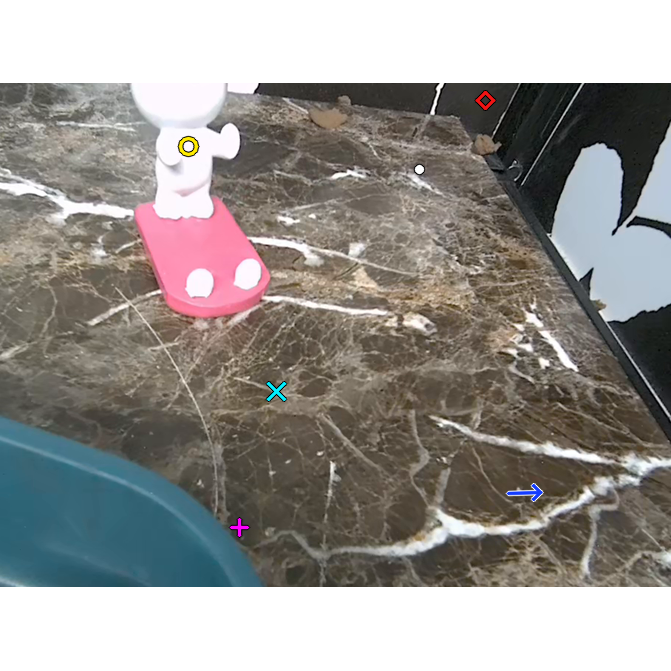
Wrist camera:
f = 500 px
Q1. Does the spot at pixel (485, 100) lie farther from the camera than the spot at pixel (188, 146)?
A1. Yes.

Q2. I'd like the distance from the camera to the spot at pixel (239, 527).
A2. It's roughly 6.6 in from the lens.

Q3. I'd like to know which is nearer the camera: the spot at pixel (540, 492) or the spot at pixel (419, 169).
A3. It looks like the spot at pixel (540, 492) is nearer.

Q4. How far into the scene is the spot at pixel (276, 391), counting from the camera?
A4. Its depth is about 8.3 in.

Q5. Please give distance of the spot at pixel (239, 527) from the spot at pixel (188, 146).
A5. Looks like 6.3 in.

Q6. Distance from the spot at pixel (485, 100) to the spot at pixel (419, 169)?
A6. I get 5.0 in.

